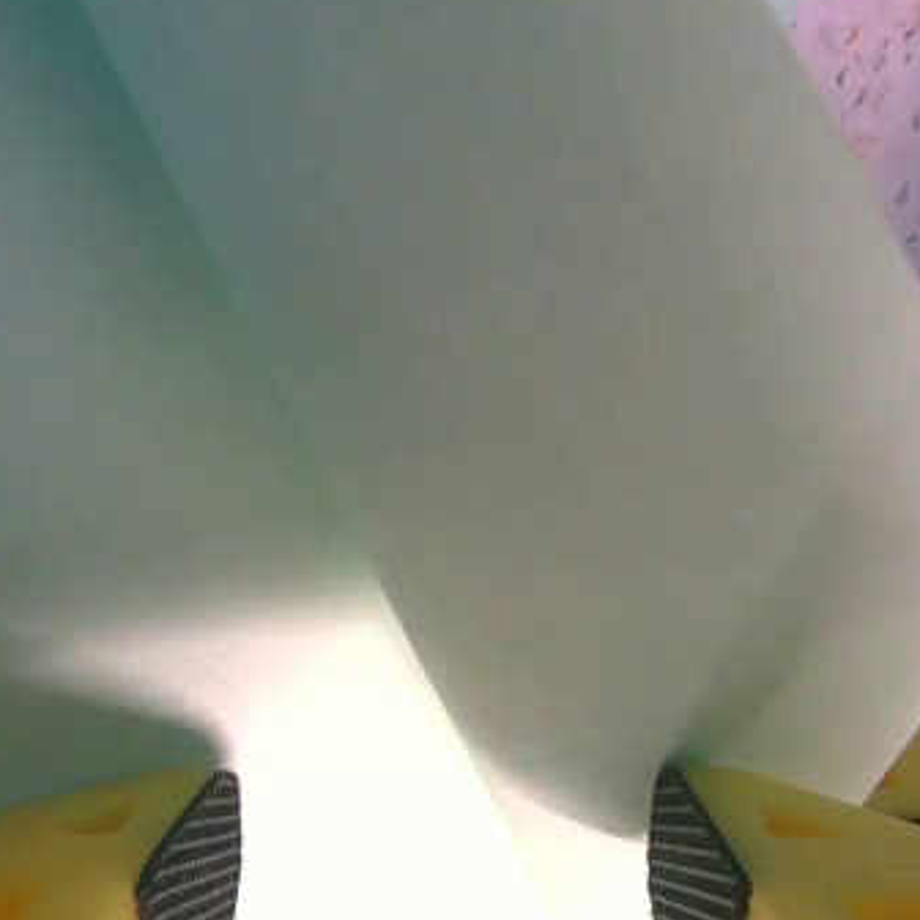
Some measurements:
The paper at column 373, row 313 is the target. How far do I shift sideways and vertically to align?
left: 0.5 cm / up: 4.4 cm

how far in front of the tool tip is the paper at column 373, row 313, along the approach
0.8 cm

